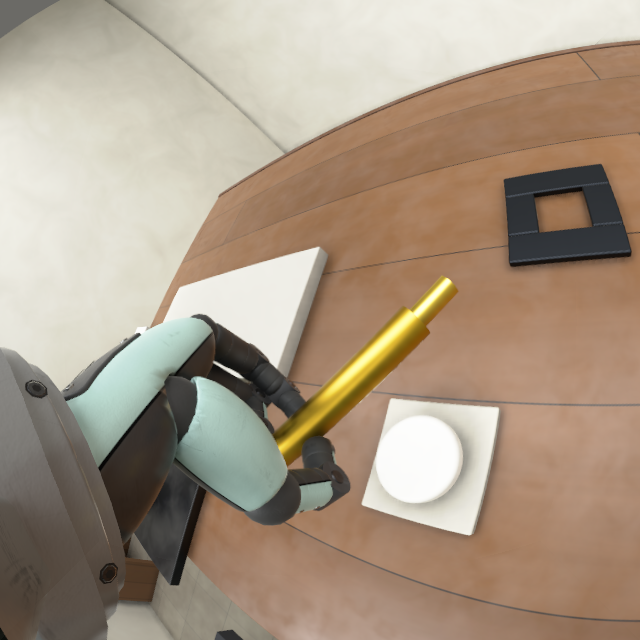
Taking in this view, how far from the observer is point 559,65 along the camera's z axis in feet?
0.955

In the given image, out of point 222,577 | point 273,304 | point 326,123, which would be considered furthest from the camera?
point 326,123

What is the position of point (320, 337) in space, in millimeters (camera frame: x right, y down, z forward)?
(1, 19, 353)

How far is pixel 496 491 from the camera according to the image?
0.570 ft

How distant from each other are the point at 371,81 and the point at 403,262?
2696 mm

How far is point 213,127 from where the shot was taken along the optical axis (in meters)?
2.559

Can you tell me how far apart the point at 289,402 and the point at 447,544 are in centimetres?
15.7

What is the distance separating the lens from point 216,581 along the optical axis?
271 millimetres

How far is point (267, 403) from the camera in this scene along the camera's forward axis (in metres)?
0.141

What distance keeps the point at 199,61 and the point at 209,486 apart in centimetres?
350.0

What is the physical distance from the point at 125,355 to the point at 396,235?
0.329 m

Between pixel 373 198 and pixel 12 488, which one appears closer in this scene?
pixel 12 488

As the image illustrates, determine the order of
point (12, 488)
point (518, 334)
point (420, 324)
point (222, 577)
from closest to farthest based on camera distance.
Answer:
1. point (12, 488)
2. point (420, 324)
3. point (518, 334)
4. point (222, 577)

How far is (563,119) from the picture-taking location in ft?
0.847

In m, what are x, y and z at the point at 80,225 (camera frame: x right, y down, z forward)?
(-1.656, -0.653, 1.770)

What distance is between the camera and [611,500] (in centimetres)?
11.9

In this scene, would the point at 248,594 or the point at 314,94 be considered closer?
the point at 248,594

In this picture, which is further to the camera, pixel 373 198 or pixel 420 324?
pixel 373 198

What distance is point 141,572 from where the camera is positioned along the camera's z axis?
1349 millimetres

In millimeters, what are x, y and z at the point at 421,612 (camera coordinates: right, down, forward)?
(71, 203, 155)

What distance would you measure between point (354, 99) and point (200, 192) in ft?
5.148

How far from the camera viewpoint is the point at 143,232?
84.08 inches

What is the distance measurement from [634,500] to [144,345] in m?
0.258
